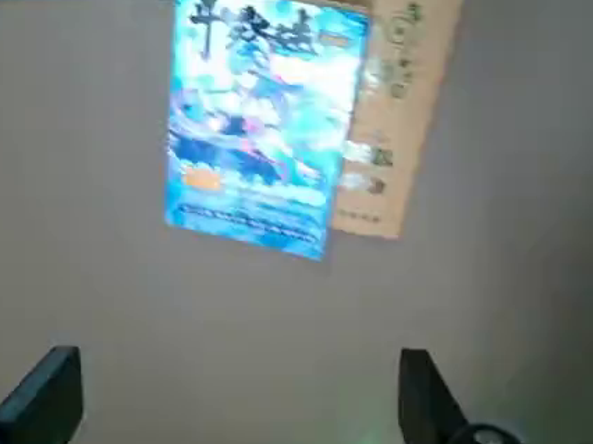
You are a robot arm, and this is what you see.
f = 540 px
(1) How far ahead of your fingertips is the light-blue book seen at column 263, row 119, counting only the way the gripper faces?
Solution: 28.2 centimetres in the pointing direction.
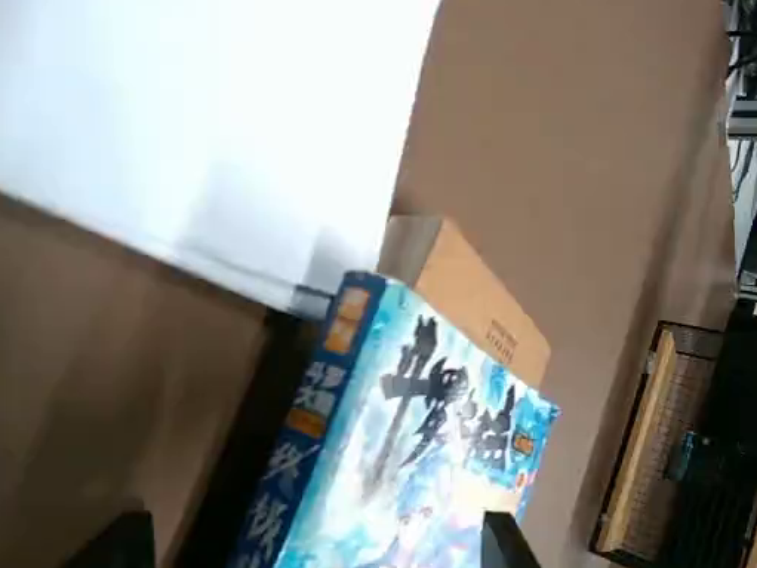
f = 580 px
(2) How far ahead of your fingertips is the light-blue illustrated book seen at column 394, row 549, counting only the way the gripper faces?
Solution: 2.0 centimetres in the pointing direction.
